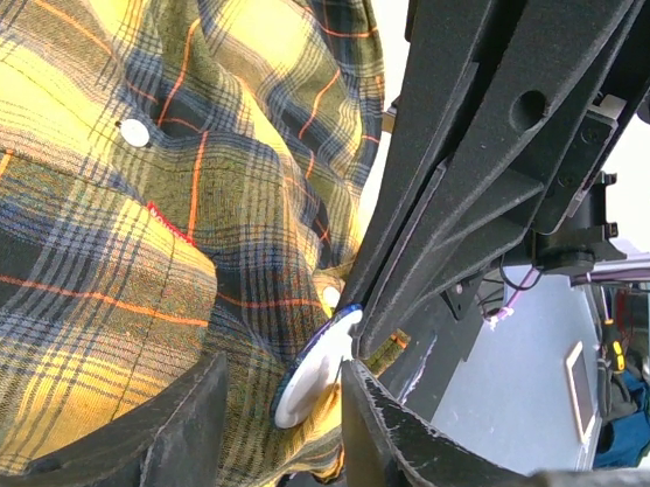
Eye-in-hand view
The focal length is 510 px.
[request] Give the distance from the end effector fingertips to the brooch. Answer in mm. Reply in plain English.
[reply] The brooch lies roughly 14 millimeters from the fingertips.
